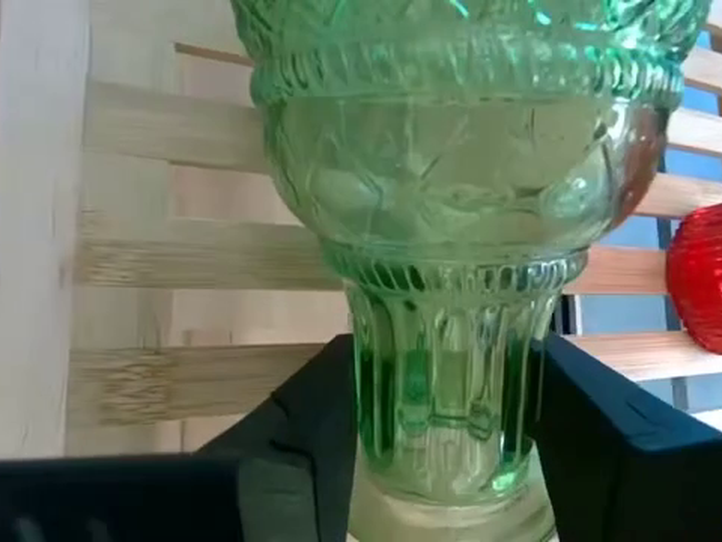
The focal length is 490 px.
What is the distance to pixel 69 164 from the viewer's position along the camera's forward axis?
0.250 meters

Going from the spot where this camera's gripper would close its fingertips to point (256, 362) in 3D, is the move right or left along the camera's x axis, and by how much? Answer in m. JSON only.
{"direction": "left", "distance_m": 0.040}

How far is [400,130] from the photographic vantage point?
0.226 ft

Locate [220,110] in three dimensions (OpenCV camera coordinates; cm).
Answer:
(-3.1, -3.6, 11.0)

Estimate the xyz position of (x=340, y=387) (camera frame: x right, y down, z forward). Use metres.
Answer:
(-0.003, 0.018, 0.077)

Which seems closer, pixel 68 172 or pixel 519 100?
pixel 519 100

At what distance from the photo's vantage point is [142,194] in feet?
0.336

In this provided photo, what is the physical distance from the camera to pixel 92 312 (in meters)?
0.097

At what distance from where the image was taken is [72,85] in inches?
10.05

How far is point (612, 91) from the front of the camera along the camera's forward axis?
0.067 metres

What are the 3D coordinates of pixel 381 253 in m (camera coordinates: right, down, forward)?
(0.003, -0.003, 0.077)

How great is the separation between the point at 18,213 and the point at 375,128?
236 mm

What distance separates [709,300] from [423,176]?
0.408 feet

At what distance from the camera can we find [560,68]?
6.5cm

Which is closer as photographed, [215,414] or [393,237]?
[393,237]

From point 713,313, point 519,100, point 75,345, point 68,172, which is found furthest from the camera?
point 68,172

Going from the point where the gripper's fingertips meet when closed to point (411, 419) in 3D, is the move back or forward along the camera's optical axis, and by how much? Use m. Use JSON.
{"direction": "back", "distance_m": 0.025}

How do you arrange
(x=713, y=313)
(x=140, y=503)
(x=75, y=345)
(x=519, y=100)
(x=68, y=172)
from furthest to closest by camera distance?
(x=68, y=172)
(x=713, y=313)
(x=75, y=345)
(x=519, y=100)
(x=140, y=503)

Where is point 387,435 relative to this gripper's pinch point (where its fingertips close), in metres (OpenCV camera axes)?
(-0.013, 0.011, -0.021)

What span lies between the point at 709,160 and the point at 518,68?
0.157 metres

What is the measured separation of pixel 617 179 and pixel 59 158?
26.1 centimetres

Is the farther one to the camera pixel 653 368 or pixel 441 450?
pixel 653 368

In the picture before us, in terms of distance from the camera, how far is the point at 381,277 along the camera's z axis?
0.259ft

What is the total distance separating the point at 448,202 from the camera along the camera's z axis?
0.233ft

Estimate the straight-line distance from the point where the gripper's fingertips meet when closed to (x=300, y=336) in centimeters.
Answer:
18.1

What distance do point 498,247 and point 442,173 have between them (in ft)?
0.047

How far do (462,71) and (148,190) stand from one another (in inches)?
2.74
